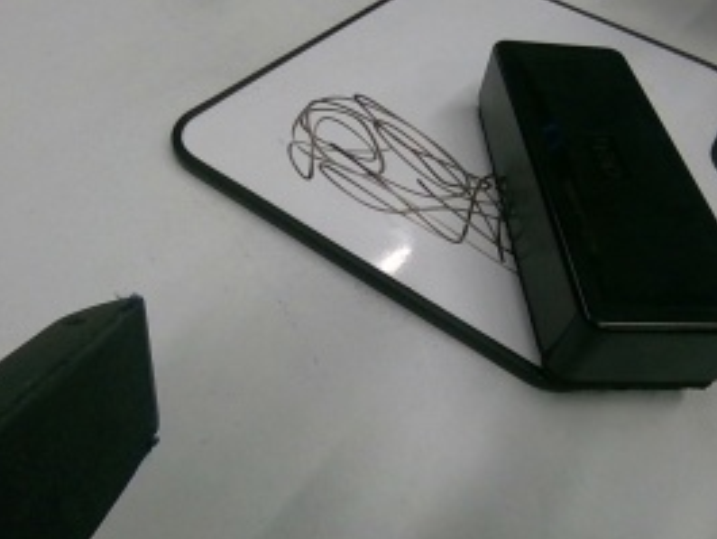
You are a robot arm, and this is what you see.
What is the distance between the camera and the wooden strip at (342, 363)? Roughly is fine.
wooden strip not visible

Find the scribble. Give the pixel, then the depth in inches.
(396, 163), 8 in

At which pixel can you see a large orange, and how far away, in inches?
no large orange in view

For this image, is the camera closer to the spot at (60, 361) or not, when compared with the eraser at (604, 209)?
yep

